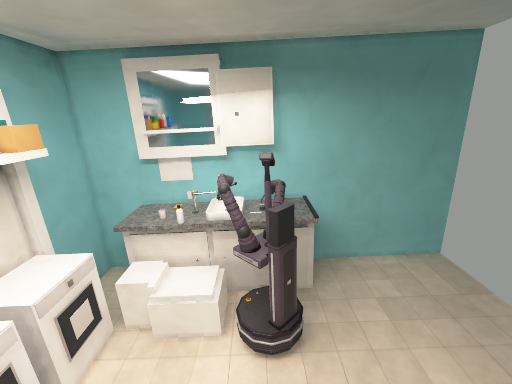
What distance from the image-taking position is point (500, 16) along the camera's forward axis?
2.256 metres

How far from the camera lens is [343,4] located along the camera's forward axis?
1.833m

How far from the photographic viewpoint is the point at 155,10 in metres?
1.776

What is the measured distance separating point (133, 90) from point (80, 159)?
108.2 centimetres

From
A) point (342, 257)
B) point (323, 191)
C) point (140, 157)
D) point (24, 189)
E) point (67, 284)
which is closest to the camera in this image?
point (67, 284)

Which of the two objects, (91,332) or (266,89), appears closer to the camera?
(91,332)

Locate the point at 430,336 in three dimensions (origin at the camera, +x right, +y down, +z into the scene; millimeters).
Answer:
(1533, 1269, 2166)

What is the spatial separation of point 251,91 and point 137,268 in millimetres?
2167

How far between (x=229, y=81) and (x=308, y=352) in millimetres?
2670

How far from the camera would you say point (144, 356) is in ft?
6.936

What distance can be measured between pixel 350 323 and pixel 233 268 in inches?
50.19

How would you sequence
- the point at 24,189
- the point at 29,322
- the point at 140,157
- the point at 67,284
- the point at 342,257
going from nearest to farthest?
the point at 29,322 → the point at 67,284 → the point at 24,189 → the point at 140,157 → the point at 342,257

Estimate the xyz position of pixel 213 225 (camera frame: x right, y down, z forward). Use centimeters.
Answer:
(-42.9, 33.8, 248.9)

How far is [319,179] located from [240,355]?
2046 millimetres

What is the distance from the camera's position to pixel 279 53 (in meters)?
2.652

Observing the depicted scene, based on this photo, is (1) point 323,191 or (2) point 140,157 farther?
(1) point 323,191

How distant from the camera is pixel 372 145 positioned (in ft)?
9.667

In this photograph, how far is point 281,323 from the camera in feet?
6.581

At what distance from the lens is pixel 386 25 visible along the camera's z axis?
2346 millimetres

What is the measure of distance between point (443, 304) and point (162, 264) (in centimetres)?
288.8

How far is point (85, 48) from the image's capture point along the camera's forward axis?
259.5 cm

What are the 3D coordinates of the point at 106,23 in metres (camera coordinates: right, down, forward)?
(-1.192, -1.343, 1.966)

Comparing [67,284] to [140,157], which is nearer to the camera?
[67,284]
